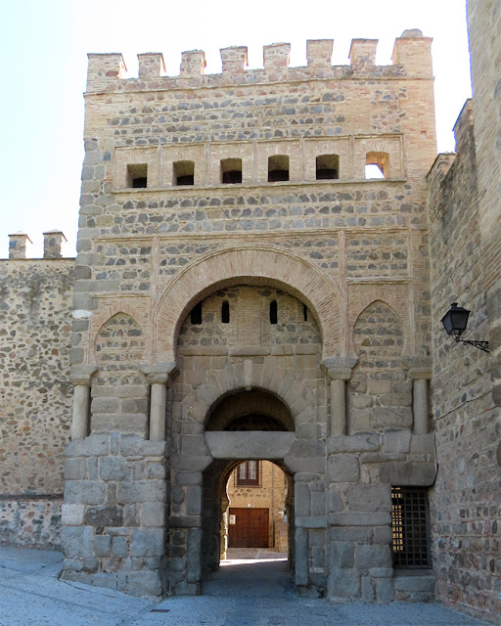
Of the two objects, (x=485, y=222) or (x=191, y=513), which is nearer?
(x=485, y=222)

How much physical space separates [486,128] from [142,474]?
21.1 feet

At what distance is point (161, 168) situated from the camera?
11562 millimetres

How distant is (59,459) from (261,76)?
7.47 m

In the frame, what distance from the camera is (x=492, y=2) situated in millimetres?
6539

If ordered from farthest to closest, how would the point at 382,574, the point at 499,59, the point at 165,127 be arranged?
1. the point at 165,127
2. the point at 382,574
3. the point at 499,59

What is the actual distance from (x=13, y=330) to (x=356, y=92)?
7676 mm

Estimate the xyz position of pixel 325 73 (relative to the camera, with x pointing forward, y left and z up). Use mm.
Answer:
(11734, -1155, 3691)

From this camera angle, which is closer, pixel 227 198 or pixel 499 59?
pixel 499 59

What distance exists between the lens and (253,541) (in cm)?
2488

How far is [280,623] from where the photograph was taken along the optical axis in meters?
8.73

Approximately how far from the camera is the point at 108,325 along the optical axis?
1105 cm

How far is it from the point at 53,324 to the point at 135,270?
3.89m

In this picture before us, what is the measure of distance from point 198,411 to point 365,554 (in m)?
3.07

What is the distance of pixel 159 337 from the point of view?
10.9 m

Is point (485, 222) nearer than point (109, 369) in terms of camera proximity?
Yes

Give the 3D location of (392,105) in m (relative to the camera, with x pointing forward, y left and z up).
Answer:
(11.55, -2.16, 3.16)

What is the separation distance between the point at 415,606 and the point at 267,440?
295 centimetres

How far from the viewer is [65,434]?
13734 millimetres

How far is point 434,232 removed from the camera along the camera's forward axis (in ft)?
34.4

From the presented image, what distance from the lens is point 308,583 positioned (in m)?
10.4

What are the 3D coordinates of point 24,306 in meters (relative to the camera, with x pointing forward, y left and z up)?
(14.51, 4.30, 0.12)

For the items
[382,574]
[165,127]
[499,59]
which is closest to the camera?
[499,59]
